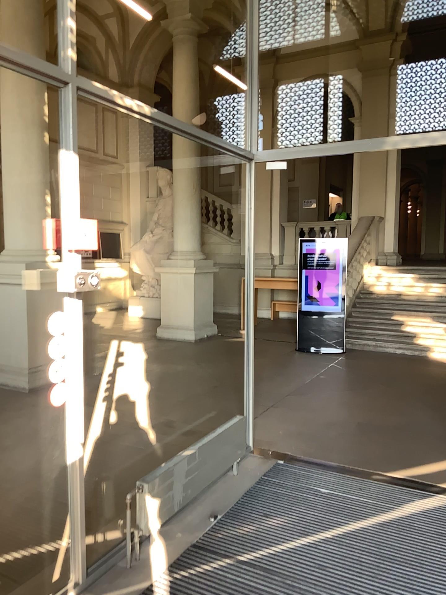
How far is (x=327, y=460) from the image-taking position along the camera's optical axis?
3758 mm

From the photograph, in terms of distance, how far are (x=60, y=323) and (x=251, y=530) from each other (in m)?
1.64

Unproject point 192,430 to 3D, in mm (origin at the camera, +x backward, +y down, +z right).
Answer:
(-4430, 1246, -263)

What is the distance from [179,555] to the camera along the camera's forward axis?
2580mm

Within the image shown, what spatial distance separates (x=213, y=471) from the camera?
3.21 meters

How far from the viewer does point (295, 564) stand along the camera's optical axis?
2502 mm

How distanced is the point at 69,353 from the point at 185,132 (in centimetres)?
148

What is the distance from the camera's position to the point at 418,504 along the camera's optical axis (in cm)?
310

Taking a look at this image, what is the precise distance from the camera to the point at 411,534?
277 cm

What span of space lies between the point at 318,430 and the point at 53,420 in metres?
2.39

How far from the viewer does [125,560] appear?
2520mm

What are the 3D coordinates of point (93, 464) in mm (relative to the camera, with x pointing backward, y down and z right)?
(-3584, 1261, -937)

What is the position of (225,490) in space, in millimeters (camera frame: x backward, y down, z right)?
(-3238, 1307, 21)

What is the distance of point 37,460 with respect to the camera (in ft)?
12.1

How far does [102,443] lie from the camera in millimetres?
3906

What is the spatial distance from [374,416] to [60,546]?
324 centimetres
